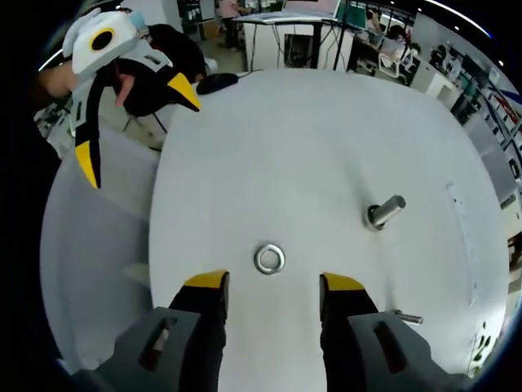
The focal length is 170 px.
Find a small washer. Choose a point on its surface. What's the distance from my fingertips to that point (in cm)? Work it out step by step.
Where the fingertips would meet: pixel (272, 279), depth: about 12.5 cm
Small washer: pixel (267, 248), depth: about 18.9 cm
Forward = object depth - fingertip depth = 18.9 - 12.5 = 6.4 cm
Right of the fingertips: about -0.4 cm
Down from the fingertips: about -0.7 cm
Straight-line distance = sqrt(forward^2 + right^2 + down^2) = sqrt(6.4^2 + (-0.4)^2 + (-0.7)^2) = 6.5 cm
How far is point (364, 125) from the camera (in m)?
0.280
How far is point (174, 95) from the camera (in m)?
0.132
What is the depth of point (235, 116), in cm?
29.2
